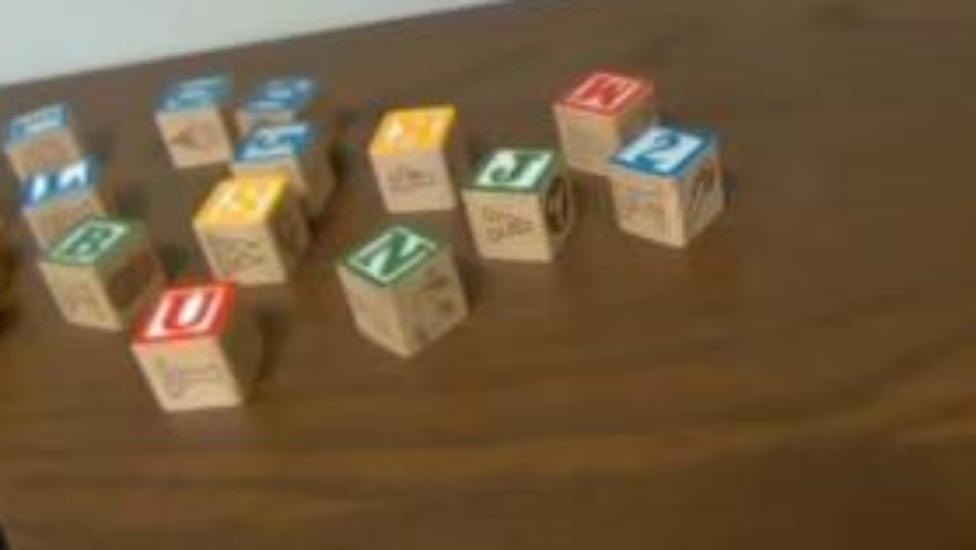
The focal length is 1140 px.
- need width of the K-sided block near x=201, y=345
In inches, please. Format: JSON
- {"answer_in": 1.6}
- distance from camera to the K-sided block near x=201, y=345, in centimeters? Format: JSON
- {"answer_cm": 36.4}
